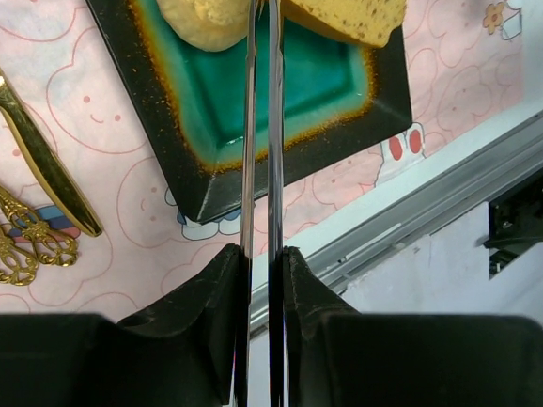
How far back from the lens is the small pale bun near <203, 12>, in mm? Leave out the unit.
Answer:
201
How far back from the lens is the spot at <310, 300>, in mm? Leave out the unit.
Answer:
89
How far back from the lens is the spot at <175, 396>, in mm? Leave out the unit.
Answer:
63
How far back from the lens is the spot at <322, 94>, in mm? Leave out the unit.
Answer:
286
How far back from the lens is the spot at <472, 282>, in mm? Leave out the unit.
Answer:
459
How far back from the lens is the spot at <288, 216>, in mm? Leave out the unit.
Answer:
317
